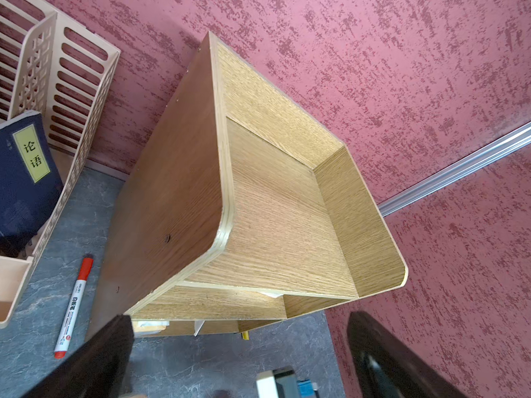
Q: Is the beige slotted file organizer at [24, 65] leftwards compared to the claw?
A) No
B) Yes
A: B) Yes
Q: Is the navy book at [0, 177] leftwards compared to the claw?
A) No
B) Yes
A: B) Yes
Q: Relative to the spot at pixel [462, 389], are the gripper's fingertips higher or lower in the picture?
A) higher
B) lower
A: A) higher
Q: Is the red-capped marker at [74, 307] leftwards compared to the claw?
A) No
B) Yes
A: B) Yes
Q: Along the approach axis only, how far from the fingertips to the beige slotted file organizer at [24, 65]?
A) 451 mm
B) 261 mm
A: B) 261 mm
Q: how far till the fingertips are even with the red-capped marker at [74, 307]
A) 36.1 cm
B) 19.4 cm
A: B) 19.4 cm
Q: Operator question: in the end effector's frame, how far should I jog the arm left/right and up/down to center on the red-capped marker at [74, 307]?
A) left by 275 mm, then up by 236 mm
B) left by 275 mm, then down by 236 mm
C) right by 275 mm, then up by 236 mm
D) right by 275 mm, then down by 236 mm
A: B) left by 275 mm, then down by 236 mm
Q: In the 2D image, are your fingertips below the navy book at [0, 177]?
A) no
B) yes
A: B) yes
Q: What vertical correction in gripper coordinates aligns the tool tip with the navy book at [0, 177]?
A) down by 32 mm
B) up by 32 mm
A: A) down by 32 mm
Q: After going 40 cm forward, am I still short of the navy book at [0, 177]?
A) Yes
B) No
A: B) No
